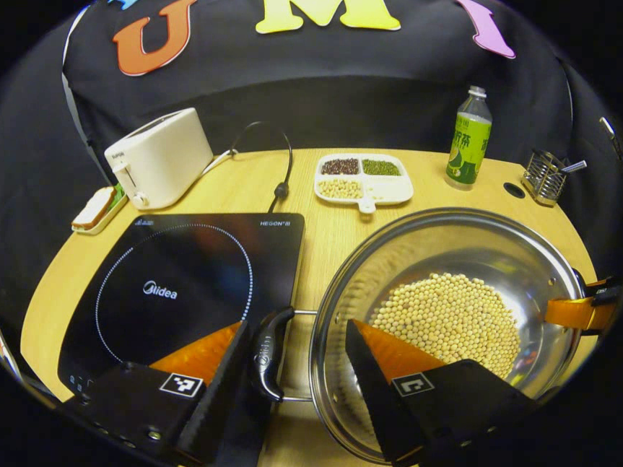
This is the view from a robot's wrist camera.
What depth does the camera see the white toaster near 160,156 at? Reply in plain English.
Its depth is about 30.3 cm.
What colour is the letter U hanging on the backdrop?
The letter U is orange.
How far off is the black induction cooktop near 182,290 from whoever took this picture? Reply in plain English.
18.2 cm, roughly.
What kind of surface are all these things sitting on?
A light wood-coloured table
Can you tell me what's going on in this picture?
Gripper jaws reach over a table with kitchen items, including a toaster, a cooktop, a bottle and a metal pot holding pale, round beans.
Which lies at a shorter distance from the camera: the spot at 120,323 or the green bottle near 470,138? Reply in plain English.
The spot at 120,323, it seems.
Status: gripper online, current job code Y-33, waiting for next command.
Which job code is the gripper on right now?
Y-33
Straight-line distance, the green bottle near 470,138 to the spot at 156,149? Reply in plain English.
roughly 48.7 cm
